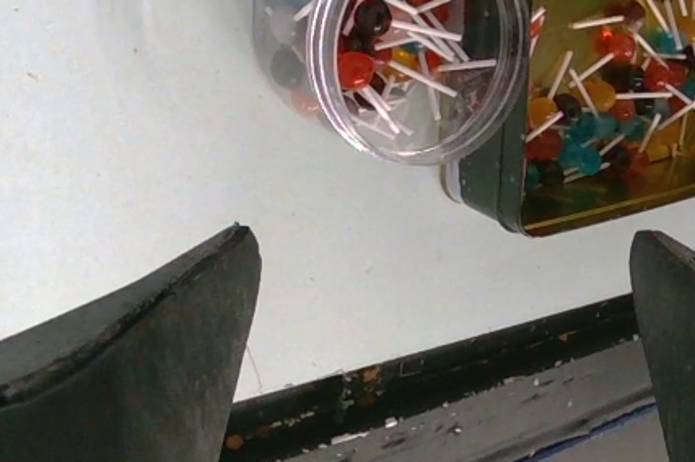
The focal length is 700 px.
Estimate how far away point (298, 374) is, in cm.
31.2
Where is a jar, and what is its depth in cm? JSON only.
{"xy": [391, 28], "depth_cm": 25.7}
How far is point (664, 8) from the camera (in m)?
0.376
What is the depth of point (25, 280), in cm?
23.9
